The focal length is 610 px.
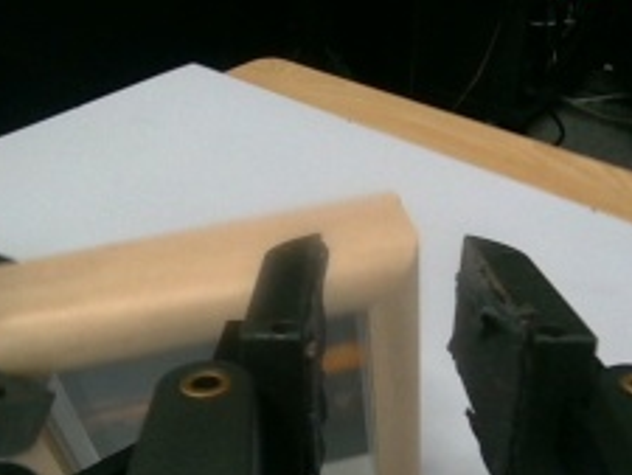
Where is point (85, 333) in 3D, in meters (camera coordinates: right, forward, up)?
(-0.053, 0.141, -0.022)

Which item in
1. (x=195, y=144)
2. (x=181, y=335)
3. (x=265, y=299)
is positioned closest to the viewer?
(x=265, y=299)

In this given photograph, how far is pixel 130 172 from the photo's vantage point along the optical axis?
44.1cm

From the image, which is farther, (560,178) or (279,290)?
(560,178)

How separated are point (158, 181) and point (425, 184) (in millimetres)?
184

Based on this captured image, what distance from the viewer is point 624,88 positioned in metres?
1.912

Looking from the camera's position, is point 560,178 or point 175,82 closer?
point 560,178

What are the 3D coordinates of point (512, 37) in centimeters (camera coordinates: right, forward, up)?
(46.9, 146.1, 47.5)

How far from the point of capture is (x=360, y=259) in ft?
0.487

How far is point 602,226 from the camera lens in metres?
0.364

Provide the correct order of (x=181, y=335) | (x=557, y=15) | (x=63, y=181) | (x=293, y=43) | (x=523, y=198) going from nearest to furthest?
(x=181, y=335), (x=523, y=198), (x=63, y=181), (x=293, y=43), (x=557, y=15)

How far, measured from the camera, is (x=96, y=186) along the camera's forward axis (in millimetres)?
426

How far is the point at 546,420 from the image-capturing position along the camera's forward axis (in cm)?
7.2

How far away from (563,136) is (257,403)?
6.121ft

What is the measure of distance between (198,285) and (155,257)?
17mm

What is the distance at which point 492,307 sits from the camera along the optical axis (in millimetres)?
83

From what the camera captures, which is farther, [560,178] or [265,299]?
[560,178]

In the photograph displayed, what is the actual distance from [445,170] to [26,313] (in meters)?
0.330

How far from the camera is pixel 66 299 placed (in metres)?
0.144

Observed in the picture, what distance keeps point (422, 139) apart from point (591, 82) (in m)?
1.782

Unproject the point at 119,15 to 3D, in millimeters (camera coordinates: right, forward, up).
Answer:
(-358, 1135, 404)

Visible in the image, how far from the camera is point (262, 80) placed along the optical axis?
615 millimetres

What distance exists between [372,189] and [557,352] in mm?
342
